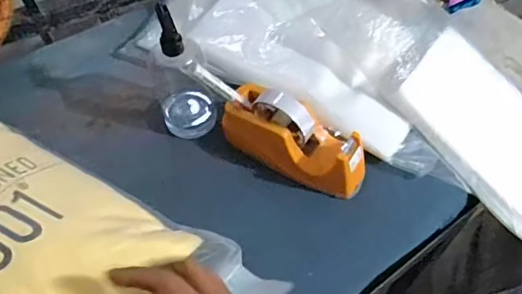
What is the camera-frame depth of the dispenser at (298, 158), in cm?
62.8
